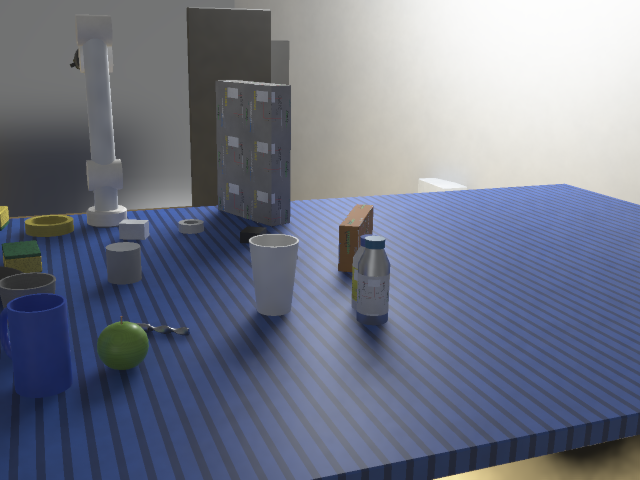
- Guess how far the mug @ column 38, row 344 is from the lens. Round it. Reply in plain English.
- That's 0.85 m.
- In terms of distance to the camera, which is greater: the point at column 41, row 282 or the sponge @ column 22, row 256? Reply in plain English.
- Farther: the sponge @ column 22, row 256
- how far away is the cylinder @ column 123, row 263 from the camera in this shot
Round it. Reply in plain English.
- 1.25 m, roughly.
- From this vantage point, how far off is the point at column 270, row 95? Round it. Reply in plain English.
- Roughly 1.58 m from the viewpoint.
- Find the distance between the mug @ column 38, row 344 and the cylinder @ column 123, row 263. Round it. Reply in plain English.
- Straight line: 0.41 m.
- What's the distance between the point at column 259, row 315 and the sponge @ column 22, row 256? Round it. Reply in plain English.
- Looks like 0.47 m.
